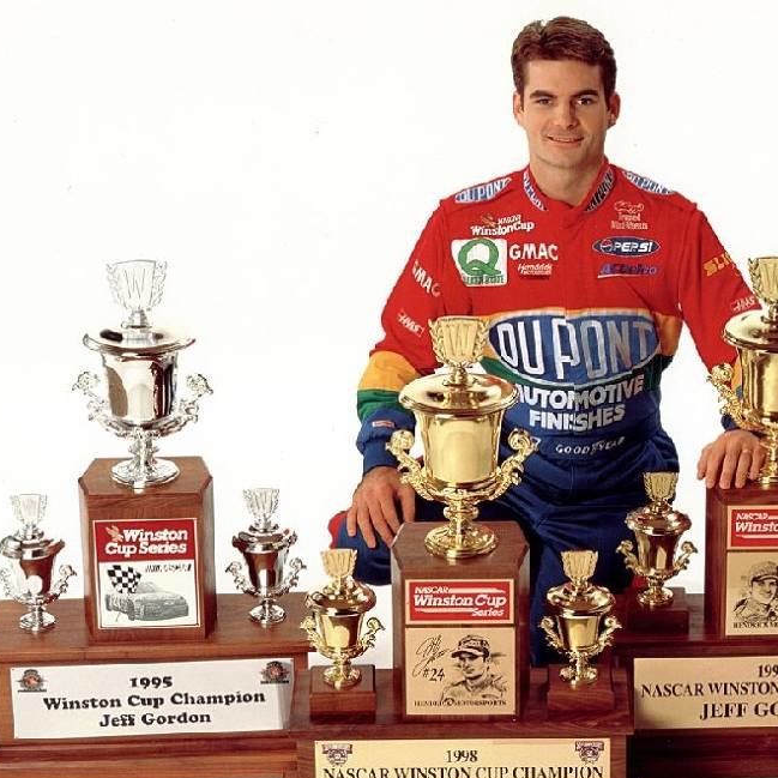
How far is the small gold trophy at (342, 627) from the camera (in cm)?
400.4
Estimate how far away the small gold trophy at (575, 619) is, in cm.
401.2
